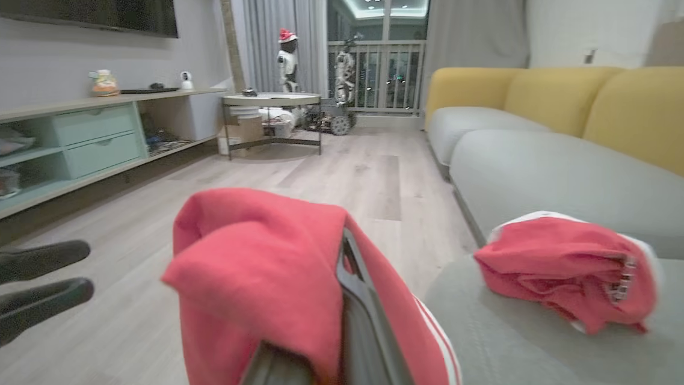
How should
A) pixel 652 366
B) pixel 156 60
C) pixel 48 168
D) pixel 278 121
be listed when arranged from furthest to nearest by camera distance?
pixel 278 121
pixel 156 60
pixel 48 168
pixel 652 366

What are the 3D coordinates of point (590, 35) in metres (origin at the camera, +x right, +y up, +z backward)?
(1.674, 1.061, -2.042)

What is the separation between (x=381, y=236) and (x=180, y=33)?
2.41 metres

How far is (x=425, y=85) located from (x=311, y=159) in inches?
75.88

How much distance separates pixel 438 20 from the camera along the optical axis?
327.3cm

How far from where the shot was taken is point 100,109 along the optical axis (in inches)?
55.48

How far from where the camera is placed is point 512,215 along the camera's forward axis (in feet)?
2.79

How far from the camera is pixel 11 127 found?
1183mm

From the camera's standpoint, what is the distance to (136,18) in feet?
6.34

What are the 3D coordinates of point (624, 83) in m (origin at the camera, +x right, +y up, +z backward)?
(1.220, 0.472, -1.312)

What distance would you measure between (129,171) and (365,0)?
328.8cm

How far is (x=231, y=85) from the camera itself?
9.957ft

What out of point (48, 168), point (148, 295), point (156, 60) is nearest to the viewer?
point (148, 295)

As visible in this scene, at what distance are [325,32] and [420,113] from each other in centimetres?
150.4

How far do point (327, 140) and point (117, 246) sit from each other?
2.16 metres

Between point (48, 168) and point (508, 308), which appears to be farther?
point (48, 168)

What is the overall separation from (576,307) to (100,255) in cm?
140.0

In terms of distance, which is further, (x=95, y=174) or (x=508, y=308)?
(x=95, y=174)

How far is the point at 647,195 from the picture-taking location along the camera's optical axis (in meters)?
0.72

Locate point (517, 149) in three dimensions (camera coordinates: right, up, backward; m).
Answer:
(0.645, 0.157, -1.132)

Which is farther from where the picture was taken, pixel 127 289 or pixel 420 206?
pixel 420 206

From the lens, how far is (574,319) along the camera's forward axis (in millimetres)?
341

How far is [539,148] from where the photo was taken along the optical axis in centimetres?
113.7
